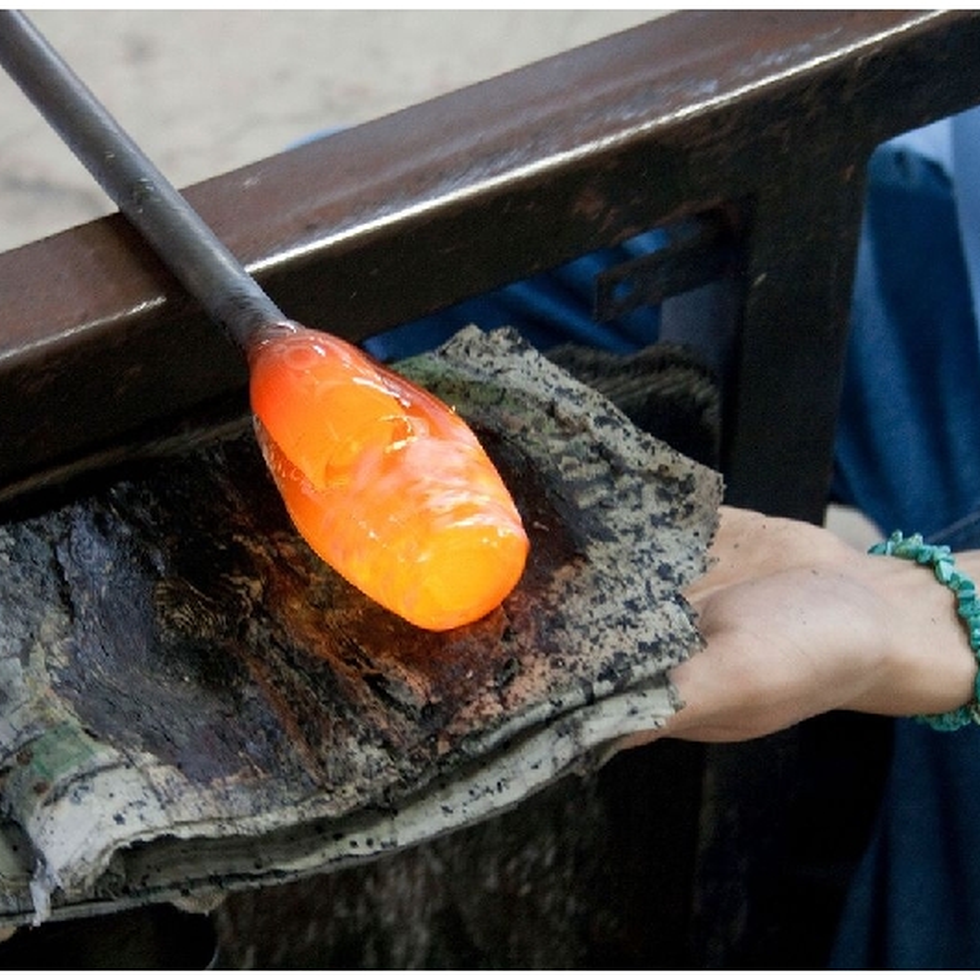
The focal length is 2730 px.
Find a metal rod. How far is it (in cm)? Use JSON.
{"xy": [126, 174], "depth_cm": 89.2}
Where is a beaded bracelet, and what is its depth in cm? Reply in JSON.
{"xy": [969, 624], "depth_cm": 99.0}
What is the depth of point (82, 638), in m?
0.828
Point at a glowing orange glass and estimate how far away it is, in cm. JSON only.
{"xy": [385, 479], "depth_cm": 79.0}
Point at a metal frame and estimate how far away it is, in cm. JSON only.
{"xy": [361, 270], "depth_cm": 91.4}
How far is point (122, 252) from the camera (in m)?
0.897
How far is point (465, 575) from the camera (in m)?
0.787
